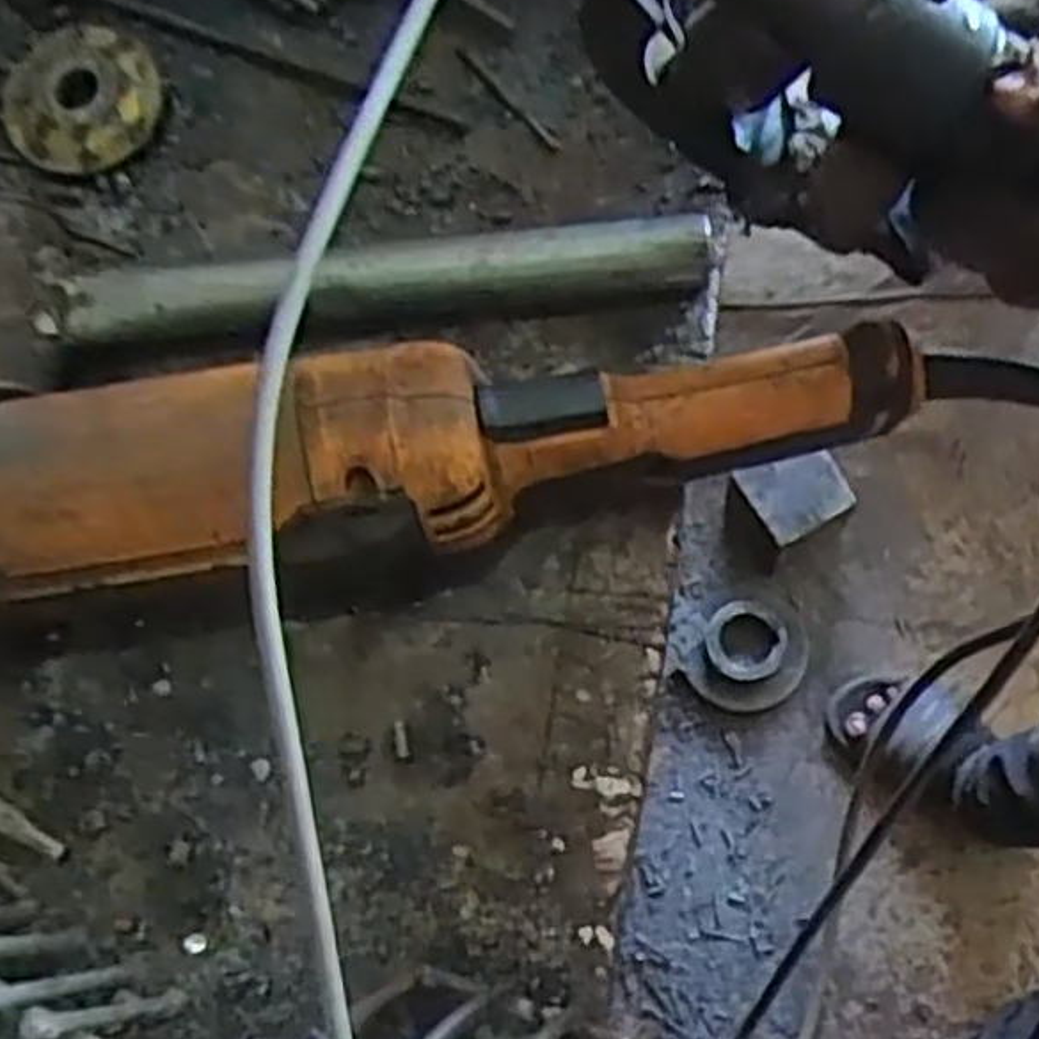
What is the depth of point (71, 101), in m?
0.403
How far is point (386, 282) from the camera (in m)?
0.377
